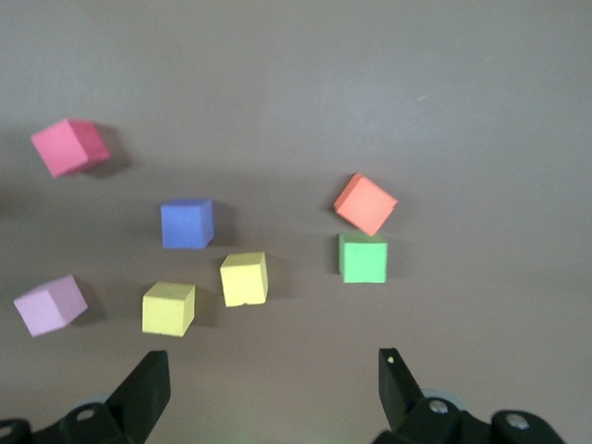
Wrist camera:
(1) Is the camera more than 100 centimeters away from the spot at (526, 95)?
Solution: No
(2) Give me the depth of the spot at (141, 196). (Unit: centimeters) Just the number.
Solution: 55.5
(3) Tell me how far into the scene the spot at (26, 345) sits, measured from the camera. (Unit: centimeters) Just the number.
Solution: 62.2
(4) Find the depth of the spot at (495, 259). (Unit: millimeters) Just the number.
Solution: 557
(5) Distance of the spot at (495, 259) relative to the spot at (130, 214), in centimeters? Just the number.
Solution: 57.7
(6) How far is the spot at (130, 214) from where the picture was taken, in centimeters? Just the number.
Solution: 56.2
